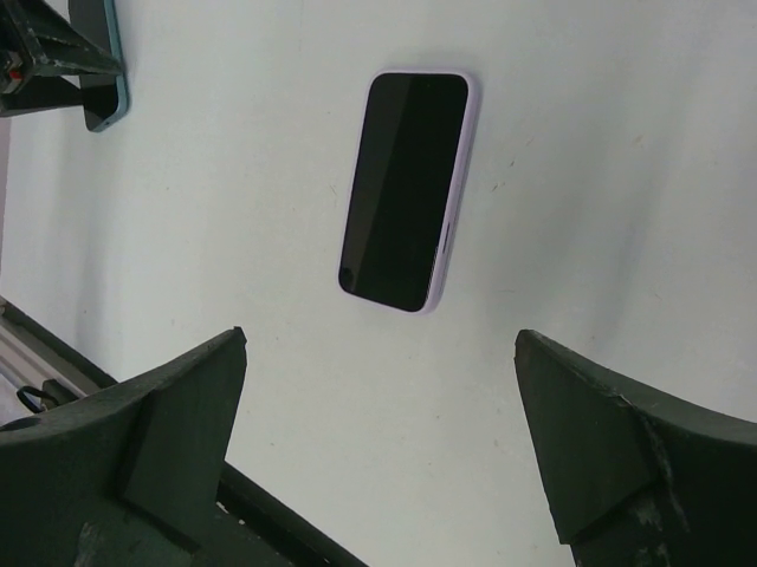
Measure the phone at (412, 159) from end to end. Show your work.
Actual size ~ 14.6 cm
Edge pixels: (387, 305), (427, 73)
Apparent size = sqrt((427 - 387)**2 + (305 - 73)**2) = 235 px
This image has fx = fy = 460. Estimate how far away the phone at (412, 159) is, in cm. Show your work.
Distance = focal length * actual size / apparent size = 460 * 14.6 / 235 = 28.6 cm
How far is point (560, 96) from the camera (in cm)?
25.0
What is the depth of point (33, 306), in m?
0.575
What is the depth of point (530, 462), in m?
0.270
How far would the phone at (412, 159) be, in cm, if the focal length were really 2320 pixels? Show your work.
Distance = focal length * actual size / apparent size = 2320 * 14.6 / 235 = 144.1 cm
